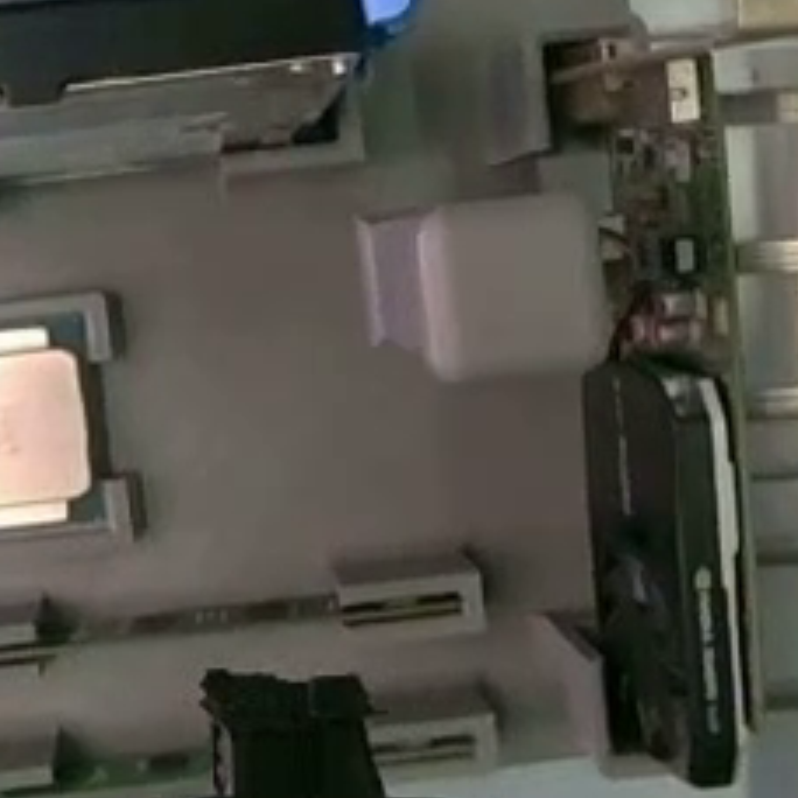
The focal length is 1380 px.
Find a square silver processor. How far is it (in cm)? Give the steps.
Position in the image: (5, 428)
Edges: (2, 307), (27, 533)
Span in the image = √((27 − 2)² + (533 − 307)²) = 227 px
Physical span ≈ 5.7 cm
Depth = focal length × physical span ÷ span in the image = 1380 × 5.7 ÷ 227 = 34.7 cm
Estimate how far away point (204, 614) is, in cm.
35.6
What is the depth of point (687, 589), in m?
0.288
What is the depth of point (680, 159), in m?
0.296
